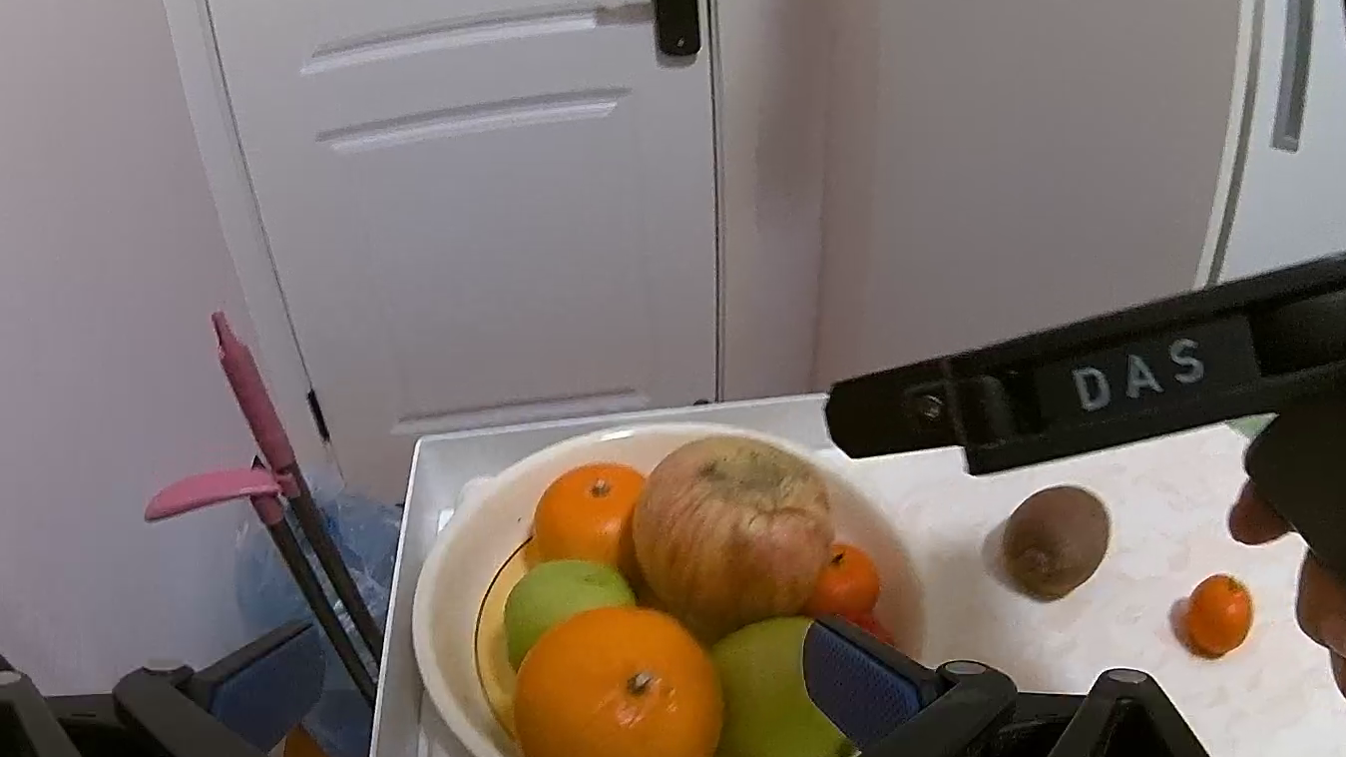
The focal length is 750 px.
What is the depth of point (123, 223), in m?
0.818
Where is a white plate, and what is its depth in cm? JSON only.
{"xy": [488, 527], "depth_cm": 32.0}
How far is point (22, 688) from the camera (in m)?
0.078
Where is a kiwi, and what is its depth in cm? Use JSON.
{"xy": [1054, 540], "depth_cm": 27.3}
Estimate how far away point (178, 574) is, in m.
0.904
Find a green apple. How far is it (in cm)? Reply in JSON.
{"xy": [555, 590], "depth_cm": 25.0}
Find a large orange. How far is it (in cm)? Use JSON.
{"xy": [616, 694], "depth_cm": 19.0}
